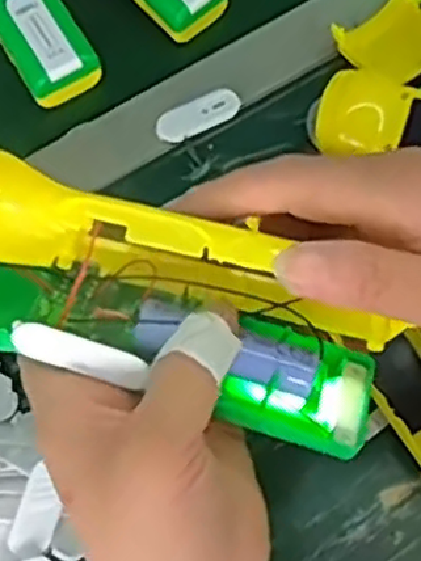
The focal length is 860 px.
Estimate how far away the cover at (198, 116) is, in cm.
48.4
